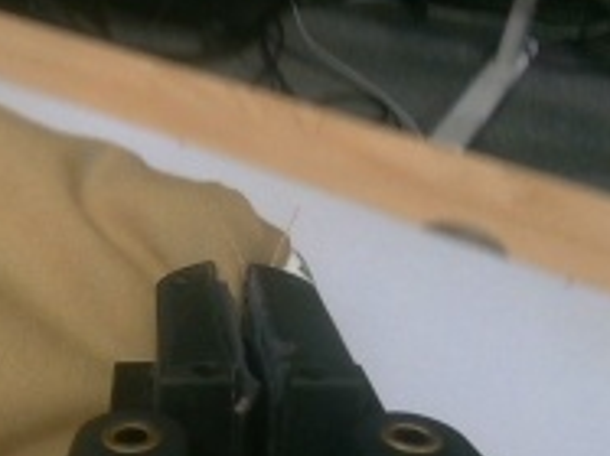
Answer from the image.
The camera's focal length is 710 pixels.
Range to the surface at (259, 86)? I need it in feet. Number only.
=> 5.3
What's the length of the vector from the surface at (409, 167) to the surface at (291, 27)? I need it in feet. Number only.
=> 4.9
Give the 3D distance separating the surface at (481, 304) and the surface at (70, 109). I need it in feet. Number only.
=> 0.8
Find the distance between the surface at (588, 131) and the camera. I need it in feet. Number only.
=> 5.1
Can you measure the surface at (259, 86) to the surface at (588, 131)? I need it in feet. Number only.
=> 2.2
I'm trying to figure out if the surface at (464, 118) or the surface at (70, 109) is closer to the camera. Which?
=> surface at (70, 109)
